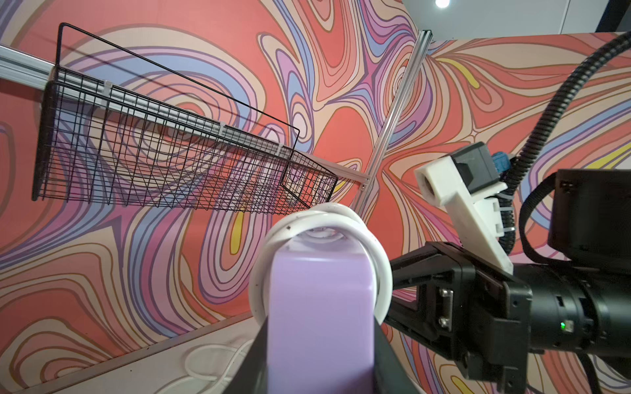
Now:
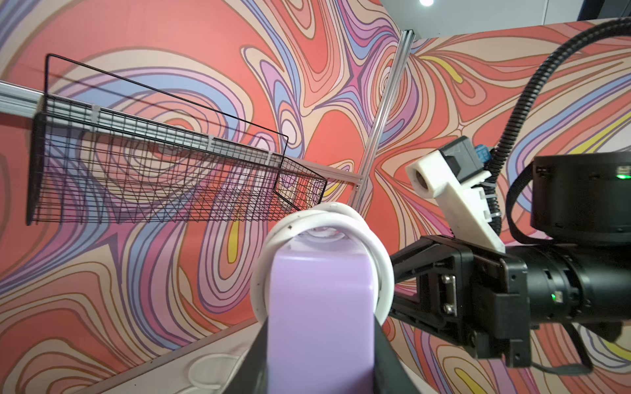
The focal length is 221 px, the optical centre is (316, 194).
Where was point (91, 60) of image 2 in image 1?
[105, 34]
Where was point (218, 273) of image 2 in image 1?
[220, 264]
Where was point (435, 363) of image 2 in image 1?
[432, 370]
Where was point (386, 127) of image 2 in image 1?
[397, 128]
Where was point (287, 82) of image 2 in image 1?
[301, 74]
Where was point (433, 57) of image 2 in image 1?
[451, 60]
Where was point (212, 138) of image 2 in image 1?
[223, 125]
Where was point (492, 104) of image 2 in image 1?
[509, 112]
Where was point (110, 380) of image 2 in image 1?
[105, 364]
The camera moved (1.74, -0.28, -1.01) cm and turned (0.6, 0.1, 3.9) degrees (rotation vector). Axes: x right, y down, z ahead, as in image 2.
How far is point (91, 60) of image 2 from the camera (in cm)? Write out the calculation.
Same point in image 1: (105, 34)
Lens distortion: small, but non-square pixels can throw off triangulation
Depth by eye: about 30.3 cm
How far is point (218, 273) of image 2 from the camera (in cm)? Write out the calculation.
Same point in image 1: (220, 264)
Lens distortion: small
Without the rotation = (220, 264) rotated by (-0.6, -0.1, -3.9) degrees = (224, 273)
Parallax in x = 224 - 218 = 6 px, too small to triangulate
Depth by eye: about 55.3 cm
